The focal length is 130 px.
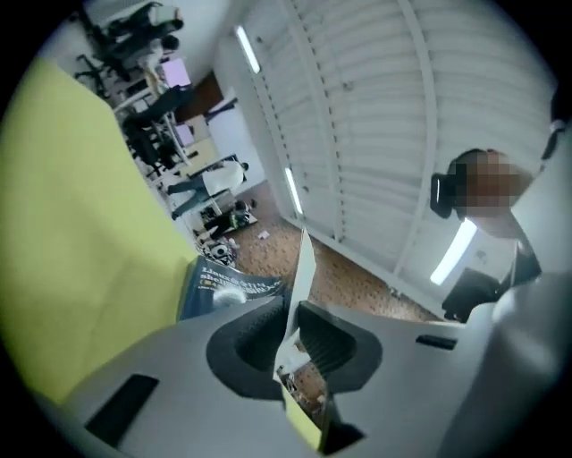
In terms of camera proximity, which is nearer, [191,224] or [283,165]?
[191,224]

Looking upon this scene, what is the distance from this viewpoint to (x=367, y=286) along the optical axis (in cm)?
223.6

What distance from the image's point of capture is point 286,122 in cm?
262.5

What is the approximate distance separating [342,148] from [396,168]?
945 mm

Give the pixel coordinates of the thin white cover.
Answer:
(303, 269)

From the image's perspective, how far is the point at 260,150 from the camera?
11.500 feet

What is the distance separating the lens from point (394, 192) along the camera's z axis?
171.5 cm

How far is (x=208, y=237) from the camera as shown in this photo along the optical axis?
9.505ft

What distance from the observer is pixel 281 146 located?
125.14 inches

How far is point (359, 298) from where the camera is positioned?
83.56 inches

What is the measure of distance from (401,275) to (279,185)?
155.13 inches

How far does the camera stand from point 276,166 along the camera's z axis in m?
3.755

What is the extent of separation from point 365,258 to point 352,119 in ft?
8.676

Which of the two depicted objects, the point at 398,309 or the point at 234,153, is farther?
the point at 234,153

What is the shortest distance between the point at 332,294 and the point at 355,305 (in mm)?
452

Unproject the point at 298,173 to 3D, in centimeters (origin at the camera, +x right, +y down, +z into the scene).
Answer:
(24.1, -149.7, 344.2)

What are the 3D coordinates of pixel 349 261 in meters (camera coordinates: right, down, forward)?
(1.323, 0.700, 2.798)

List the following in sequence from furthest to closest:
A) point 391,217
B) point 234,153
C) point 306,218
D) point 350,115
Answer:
1. point 234,153
2. point 306,218
3. point 391,217
4. point 350,115
